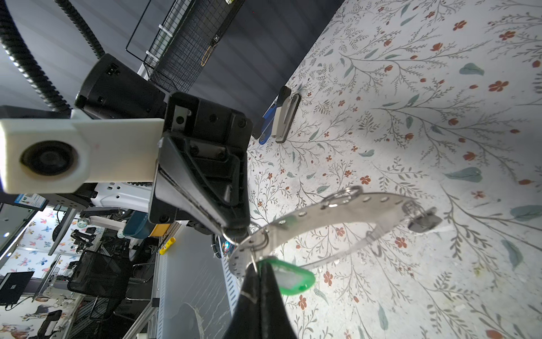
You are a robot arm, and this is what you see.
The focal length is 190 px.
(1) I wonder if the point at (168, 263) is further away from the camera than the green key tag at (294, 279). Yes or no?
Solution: yes
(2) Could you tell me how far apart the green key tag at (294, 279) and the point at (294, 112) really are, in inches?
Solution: ~20.0 in
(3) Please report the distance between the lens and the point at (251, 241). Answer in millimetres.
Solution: ~96 mm
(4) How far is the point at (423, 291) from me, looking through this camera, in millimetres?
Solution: ~230 mm
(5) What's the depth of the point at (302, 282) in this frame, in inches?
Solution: ~4.5 in
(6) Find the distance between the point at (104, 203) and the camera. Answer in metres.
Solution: ~0.398 m
